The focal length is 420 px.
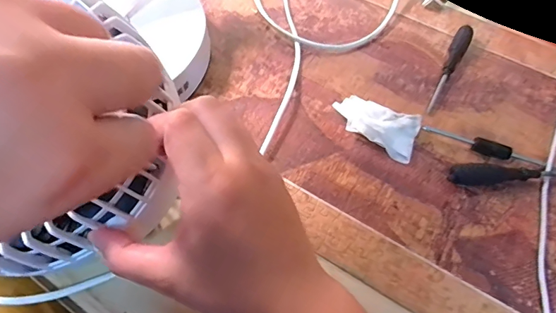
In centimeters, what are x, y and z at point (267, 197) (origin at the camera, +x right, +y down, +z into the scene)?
(-0.5, 2.0, 20.1)

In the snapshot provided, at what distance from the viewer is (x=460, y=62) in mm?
443

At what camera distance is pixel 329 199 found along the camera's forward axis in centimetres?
34.7

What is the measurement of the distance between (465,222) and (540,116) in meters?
0.149

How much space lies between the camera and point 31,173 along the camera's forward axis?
9.5 cm

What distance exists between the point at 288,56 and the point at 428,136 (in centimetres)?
16.2

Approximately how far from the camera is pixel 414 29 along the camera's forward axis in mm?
464

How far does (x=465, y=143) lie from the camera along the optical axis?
378mm

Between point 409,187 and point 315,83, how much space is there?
0.137m

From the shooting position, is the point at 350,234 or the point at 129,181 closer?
the point at 129,181

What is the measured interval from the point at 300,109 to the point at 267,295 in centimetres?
23.0

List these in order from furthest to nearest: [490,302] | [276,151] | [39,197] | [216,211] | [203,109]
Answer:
[276,151], [490,302], [203,109], [216,211], [39,197]

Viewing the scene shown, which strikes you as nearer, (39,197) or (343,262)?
(39,197)

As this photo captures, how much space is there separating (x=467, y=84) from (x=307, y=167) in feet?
0.635

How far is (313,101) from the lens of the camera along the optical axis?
40.3 cm

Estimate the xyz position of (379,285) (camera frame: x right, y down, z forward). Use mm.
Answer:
(75, 95, 311)

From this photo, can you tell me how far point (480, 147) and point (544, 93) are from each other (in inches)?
4.48

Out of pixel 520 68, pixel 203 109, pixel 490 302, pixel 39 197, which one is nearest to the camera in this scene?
pixel 39 197

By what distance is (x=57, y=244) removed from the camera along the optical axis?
0.737 feet

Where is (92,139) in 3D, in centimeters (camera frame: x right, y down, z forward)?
(-4.7, -0.4, 10.7)

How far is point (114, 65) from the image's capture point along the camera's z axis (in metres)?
0.117

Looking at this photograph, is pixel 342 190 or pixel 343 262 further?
pixel 342 190

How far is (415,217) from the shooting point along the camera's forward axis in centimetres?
34.1
